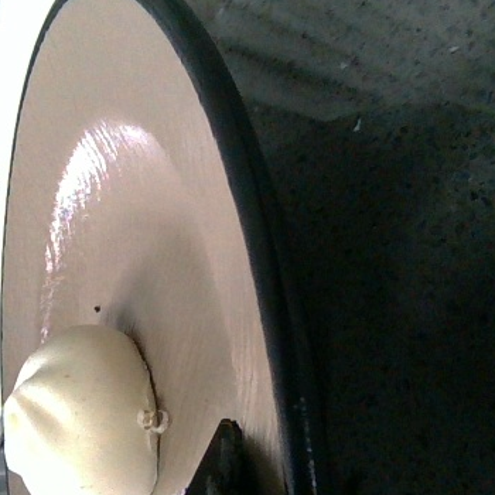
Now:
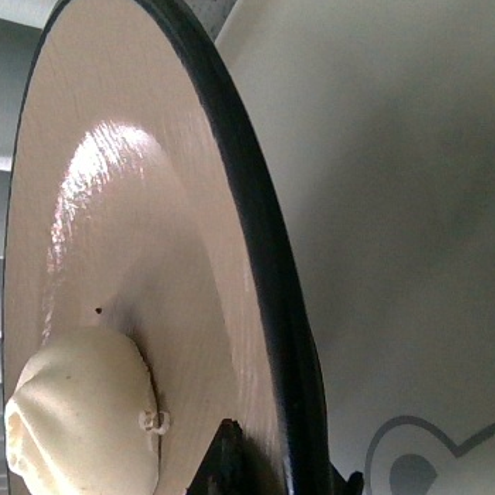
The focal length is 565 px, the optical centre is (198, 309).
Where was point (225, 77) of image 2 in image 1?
on the gripper
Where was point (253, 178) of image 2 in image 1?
on the gripper
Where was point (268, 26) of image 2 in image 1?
out of view
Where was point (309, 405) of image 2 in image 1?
on the gripper
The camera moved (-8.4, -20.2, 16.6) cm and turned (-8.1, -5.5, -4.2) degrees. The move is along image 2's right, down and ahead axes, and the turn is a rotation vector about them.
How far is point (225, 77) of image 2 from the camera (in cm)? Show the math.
In image 1: it moves with the camera, so can't triangulate
Depth by eye ~ 7.6 cm
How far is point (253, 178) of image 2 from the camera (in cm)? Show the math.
In image 1: it moves with the camera, so can't triangulate
Depth by eye ~ 6.8 cm
